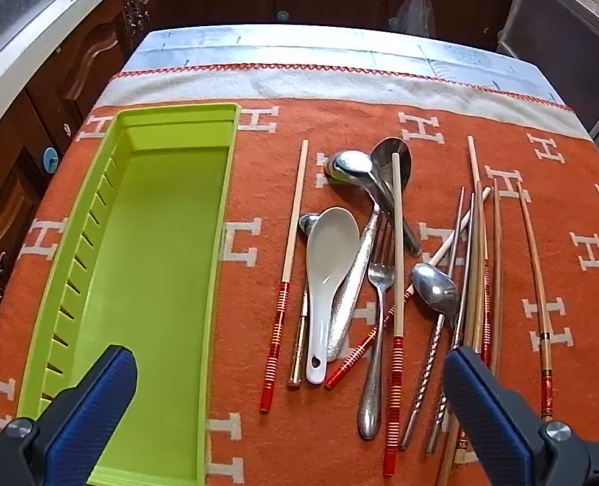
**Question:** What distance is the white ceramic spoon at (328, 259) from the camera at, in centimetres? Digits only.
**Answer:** 26.8

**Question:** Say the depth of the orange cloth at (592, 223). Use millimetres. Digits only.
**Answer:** 318

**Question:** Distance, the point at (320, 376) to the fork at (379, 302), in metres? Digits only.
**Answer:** 0.068

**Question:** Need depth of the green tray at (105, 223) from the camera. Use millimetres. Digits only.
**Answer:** 281

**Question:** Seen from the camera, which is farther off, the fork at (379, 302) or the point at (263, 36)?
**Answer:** point at (263, 36)

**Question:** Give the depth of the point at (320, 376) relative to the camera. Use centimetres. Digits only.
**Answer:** 22.5

